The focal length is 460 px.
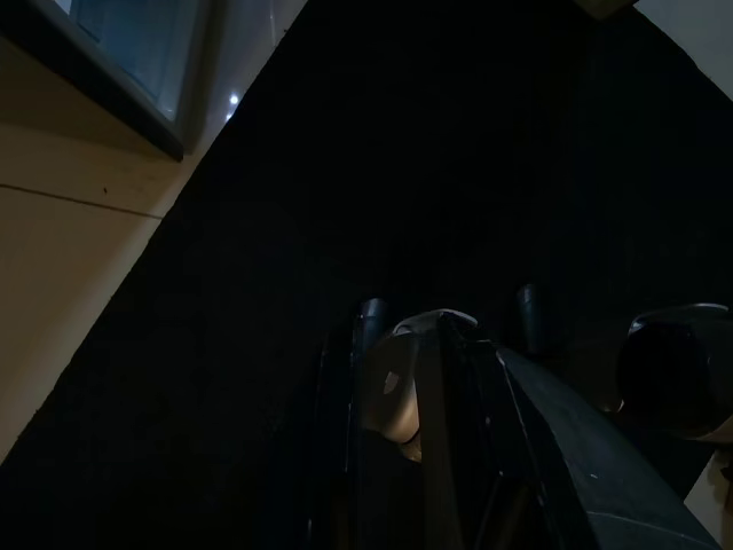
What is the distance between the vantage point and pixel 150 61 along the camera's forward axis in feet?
1.505

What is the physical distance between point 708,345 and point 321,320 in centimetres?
42.9

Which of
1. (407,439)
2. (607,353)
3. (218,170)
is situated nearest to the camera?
(407,439)

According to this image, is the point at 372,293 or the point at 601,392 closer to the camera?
the point at 601,392

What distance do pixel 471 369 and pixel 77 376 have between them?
2.038 feet

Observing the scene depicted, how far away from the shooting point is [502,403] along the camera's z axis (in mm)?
79

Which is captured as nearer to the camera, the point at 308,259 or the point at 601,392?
the point at 601,392

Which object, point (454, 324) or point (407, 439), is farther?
point (407, 439)

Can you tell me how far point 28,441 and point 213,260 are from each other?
0.312 meters

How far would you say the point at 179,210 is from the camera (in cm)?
58.8

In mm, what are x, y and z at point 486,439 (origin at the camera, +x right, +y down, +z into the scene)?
(19, 26, 72)

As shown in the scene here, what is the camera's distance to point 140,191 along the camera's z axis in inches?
21.95

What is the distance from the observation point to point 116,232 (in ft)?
1.824

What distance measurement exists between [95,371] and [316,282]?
0.977 ft

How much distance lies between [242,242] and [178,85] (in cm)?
19.8

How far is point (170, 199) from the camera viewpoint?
571 mm

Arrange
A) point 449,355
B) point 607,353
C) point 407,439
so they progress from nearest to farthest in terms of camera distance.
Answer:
point 449,355 → point 407,439 → point 607,353

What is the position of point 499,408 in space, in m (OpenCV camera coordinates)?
(0.023, 0.023, 0.078)

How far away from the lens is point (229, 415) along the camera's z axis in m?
0.603

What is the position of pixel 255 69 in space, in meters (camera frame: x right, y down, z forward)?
(-0.143, -0.264, 0.592)

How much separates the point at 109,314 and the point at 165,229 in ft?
0.419

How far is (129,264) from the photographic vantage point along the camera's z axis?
0.559m

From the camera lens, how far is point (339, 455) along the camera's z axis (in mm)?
69
